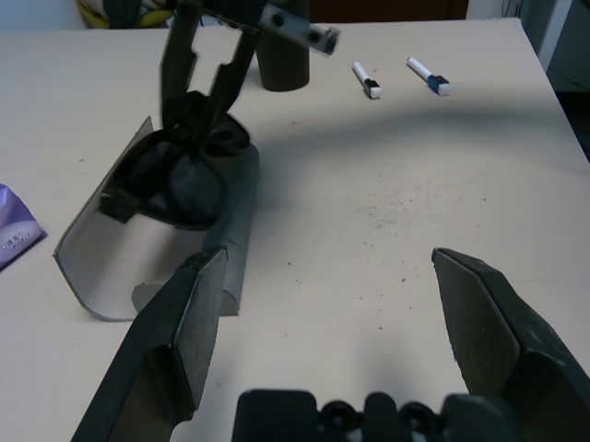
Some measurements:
From the viewpoint of this photo, pixel <526, 331> is 8 cm away.
In this image, the depth of pixel <27, 134> is roughly 41 cm.
In terms of distance to the camera, between pixel <29, 422> and pixel <383, 39> the larger belongs to pixel <383, 39>.
Pixel <39, 380> has a depth from the camera of 17 cm.
The vector from pixel <39, 380> to pixel <526, 331> has a length of 21 cm.
The real-world distance between pixel <29, 422> and pixel <232, 389> is approximately 9 cm.
